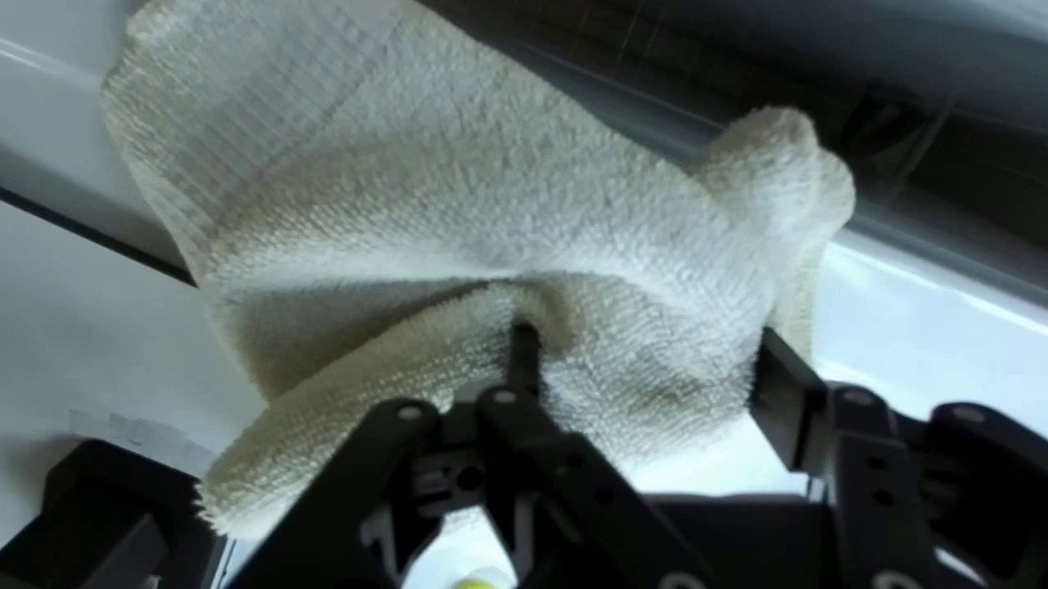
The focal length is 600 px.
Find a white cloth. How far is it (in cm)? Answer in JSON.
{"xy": [402, 203], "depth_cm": 14.0}
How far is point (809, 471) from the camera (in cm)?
13.1
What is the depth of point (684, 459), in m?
0.151
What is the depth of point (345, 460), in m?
0.101
